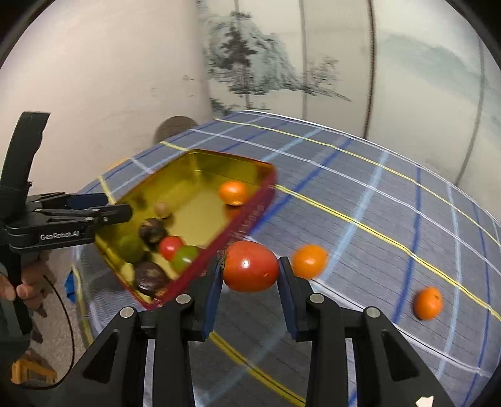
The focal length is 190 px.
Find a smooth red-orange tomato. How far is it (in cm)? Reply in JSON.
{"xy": [250, 266], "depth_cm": 10.0}
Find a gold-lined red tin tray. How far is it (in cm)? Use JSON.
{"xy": [247, 224], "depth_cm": 22.9}
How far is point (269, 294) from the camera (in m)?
0.182
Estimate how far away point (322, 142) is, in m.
0.432
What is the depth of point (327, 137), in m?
0.457
